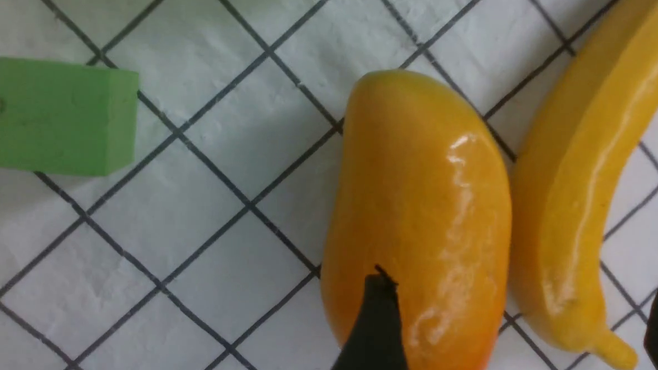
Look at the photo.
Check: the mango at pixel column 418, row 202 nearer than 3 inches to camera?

no

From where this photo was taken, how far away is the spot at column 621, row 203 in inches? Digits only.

9.1

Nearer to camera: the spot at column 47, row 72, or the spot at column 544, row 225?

spot at column 47, row 72

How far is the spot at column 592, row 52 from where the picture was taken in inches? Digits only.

8.1

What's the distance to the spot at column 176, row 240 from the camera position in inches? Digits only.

7.9

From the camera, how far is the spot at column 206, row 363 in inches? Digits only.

8.3

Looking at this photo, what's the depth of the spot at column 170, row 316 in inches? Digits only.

8.1

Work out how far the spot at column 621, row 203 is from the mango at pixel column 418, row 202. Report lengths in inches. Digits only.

5.1

